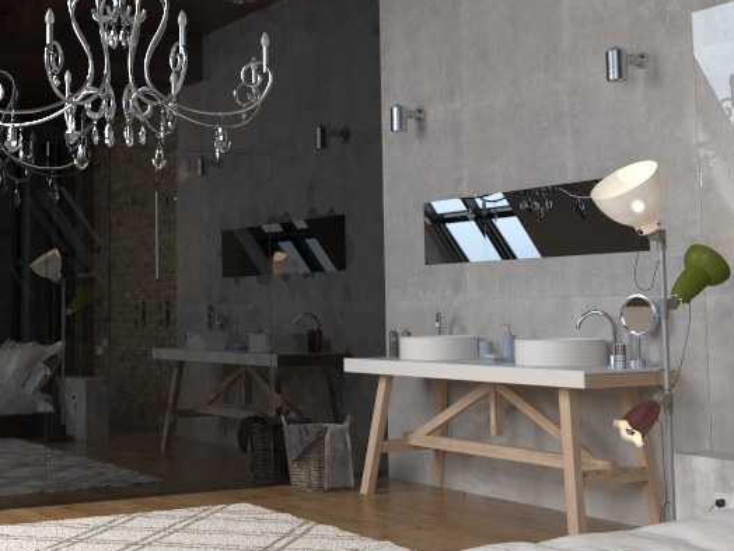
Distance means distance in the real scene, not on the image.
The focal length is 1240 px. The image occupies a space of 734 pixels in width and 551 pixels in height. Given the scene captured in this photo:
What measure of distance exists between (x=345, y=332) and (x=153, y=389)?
1.33 metres

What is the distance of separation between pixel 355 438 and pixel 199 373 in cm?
115

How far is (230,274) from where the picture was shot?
7.40 m

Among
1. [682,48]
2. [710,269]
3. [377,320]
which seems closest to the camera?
[710,269]

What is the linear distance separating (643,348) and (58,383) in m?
3.11

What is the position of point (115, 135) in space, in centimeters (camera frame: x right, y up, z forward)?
(-144, 80, 703)

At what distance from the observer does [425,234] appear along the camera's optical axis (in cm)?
762

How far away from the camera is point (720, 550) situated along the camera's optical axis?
11.6ft

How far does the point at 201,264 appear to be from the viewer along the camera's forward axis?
7.30 metres

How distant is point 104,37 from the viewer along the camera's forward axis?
560 centimetres

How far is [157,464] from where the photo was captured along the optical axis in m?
7.12

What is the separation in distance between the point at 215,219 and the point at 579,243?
2178mm

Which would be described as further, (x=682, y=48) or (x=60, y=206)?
(x=60, y=206)

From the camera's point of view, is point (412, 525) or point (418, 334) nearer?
point (412, 525)

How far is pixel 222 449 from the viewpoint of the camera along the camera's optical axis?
7.34m

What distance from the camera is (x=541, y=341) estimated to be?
19.9 feet

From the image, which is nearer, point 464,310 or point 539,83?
point 539,83

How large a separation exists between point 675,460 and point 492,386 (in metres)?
1.87

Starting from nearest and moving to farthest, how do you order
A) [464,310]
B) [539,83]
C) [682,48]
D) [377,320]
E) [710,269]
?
[710,269]
[682,48]
[539,83]
[464,310]
[377,320]

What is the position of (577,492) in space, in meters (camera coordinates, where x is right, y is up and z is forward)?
(0.95, -0.98, 5.79)

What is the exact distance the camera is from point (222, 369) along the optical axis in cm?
736

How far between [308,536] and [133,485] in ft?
5.24

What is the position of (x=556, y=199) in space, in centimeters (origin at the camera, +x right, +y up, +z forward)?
(99, 40, 663)
